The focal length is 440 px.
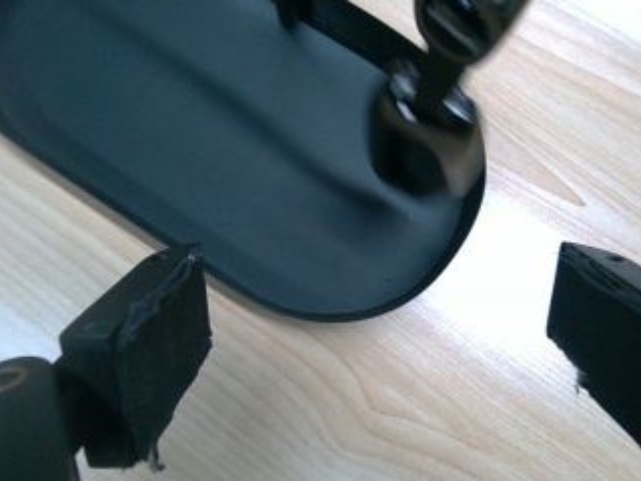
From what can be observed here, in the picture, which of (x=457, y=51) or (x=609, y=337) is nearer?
(x=609, y=337)

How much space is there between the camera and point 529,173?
0.793 ft

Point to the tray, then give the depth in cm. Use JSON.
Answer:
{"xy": [165, 129], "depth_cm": 24.8}

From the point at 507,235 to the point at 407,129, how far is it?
10.0 centimetres

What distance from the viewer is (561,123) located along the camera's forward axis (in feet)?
0.804

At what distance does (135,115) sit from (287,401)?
0.589 ft

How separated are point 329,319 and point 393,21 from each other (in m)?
0.177

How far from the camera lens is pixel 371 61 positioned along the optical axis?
0.815 ft

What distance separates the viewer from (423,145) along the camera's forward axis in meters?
0.181

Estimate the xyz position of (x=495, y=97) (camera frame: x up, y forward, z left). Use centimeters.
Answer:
(8.3, 24.8, -10.2)

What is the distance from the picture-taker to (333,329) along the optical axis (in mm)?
234

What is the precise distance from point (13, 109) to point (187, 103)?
0.098 m

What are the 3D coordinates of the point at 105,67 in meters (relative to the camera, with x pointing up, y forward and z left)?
(0.099, 0.253, 0.123)

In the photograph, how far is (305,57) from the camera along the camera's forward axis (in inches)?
9.89

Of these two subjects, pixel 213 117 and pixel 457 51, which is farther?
pixel 213 117

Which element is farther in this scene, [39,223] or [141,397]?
[39,223]

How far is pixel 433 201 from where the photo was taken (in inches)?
9.42

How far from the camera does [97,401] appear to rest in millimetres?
66
